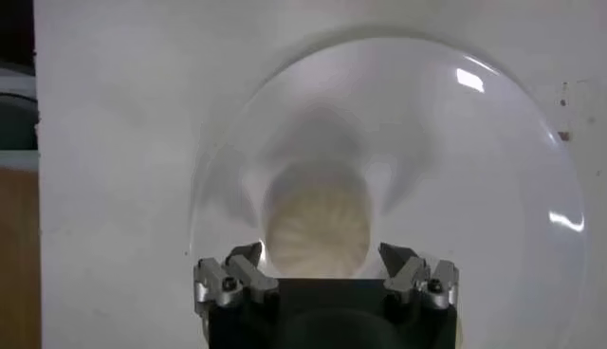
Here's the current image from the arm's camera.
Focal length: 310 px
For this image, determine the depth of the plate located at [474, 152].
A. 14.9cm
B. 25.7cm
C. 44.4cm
B
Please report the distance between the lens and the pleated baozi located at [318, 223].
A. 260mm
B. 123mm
A
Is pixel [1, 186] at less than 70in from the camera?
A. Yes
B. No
A
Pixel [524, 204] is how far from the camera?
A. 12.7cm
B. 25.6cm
B
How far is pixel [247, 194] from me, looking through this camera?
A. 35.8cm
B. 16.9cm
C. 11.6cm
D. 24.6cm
D
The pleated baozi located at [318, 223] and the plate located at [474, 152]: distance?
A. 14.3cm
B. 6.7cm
A
